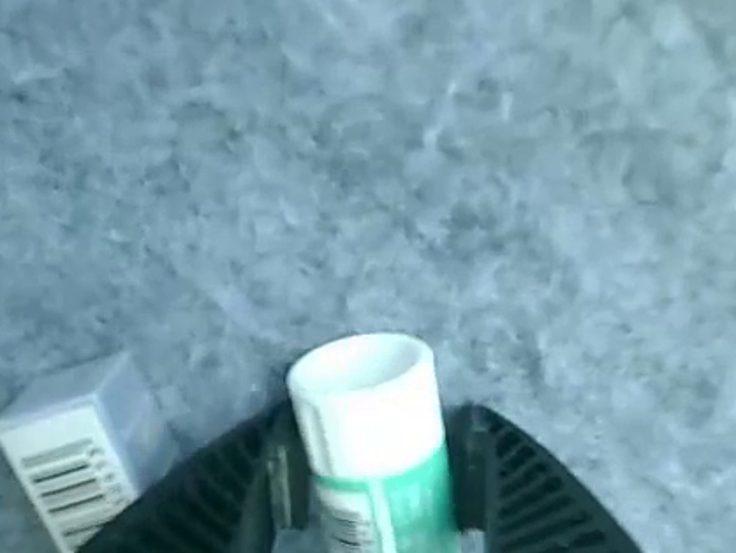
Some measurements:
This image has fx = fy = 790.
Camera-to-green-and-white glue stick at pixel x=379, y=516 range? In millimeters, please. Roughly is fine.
104
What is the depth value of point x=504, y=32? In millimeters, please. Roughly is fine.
101
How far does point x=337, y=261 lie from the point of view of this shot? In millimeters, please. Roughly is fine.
111
